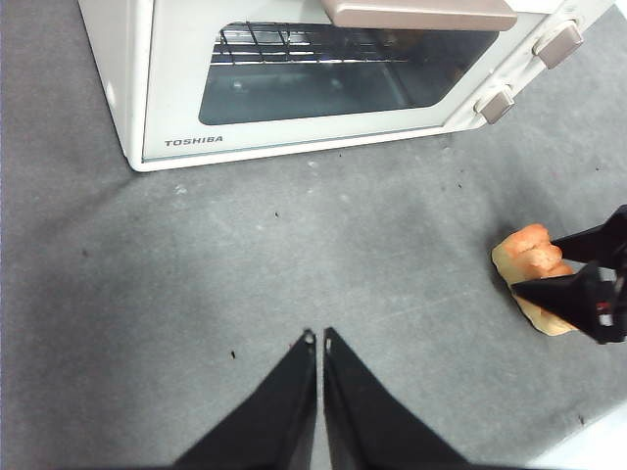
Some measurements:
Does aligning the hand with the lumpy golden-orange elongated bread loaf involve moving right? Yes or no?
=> Yes
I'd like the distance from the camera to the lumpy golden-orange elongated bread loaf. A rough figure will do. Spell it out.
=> Forty-one centimetres
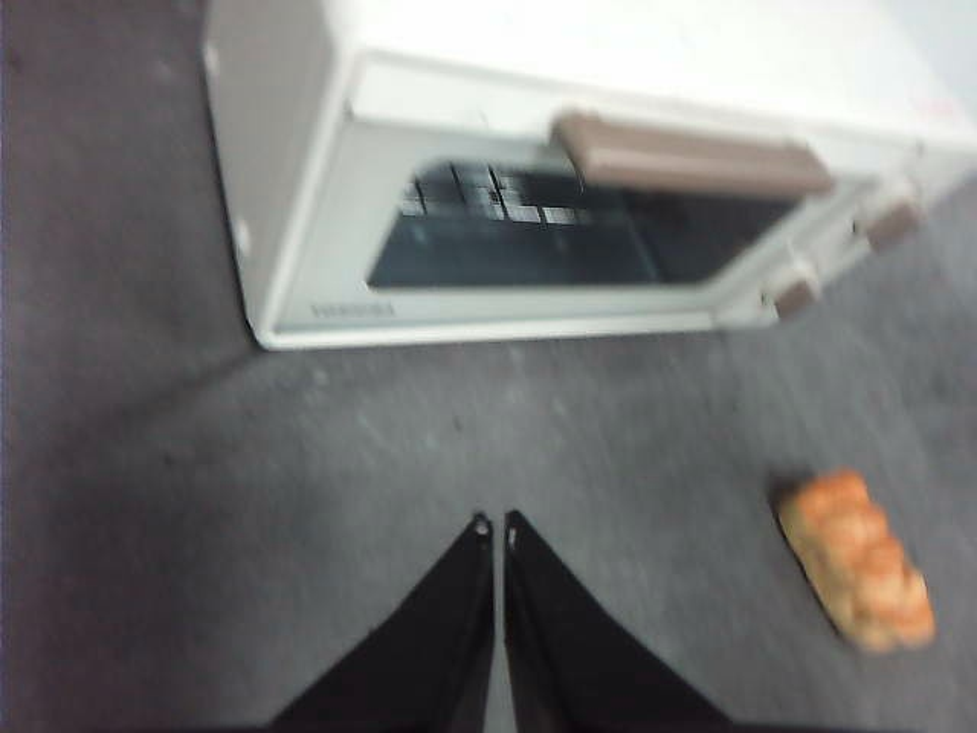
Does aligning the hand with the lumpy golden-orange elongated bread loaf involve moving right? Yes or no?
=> Yes
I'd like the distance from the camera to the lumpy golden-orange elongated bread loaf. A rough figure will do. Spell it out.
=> Forty centimetres
